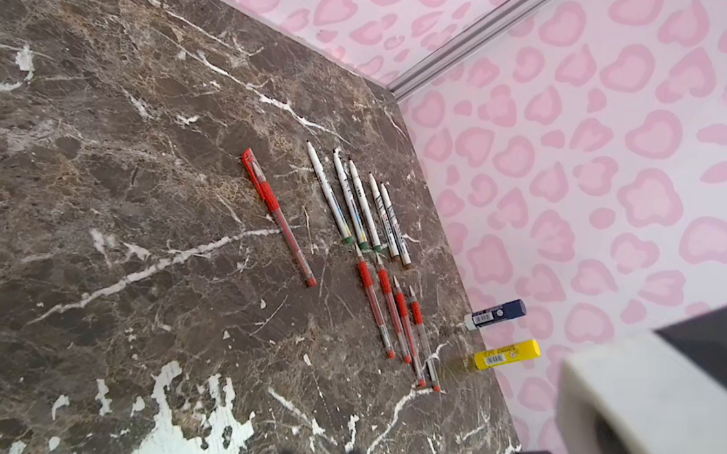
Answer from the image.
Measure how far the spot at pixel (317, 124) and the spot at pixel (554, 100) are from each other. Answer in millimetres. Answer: 455 mm
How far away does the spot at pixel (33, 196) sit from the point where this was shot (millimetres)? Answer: 258 mm
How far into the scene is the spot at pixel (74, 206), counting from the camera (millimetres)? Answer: 278 mm
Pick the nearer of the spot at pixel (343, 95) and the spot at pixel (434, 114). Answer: the spot at pixel (343, 95)
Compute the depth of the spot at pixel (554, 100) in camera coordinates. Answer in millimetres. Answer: 805 mm
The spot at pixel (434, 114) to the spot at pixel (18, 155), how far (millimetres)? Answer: 765 mm
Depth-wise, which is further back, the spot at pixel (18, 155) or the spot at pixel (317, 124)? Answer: the spot at pixel (317, 124)
